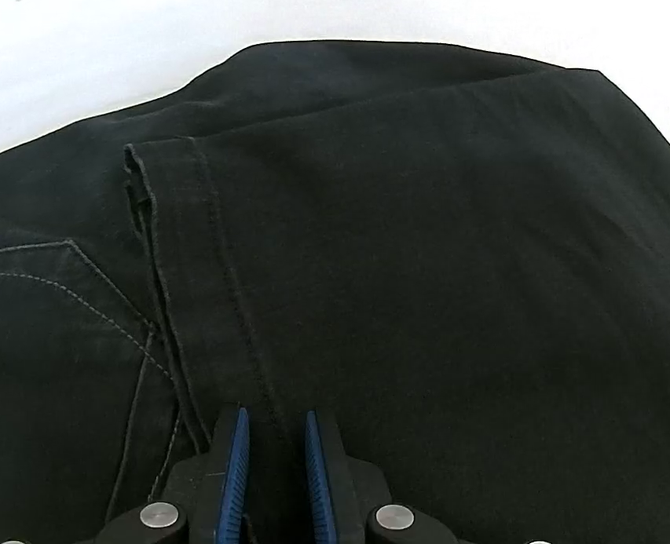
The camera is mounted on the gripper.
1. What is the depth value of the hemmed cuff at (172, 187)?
roughly 6.3 in
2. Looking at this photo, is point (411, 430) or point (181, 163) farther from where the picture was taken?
point (181, 163)
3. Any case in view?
no
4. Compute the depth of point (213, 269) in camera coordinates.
roughly 5.7 in
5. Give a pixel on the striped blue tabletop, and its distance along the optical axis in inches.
I can't find the striped blue tabletop in this picture.
